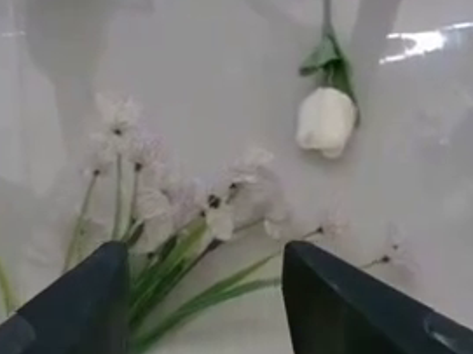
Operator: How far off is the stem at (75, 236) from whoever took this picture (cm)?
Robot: 33.4
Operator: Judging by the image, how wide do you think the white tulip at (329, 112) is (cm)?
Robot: 3.6
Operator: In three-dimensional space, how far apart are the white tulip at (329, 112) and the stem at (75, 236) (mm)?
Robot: 177
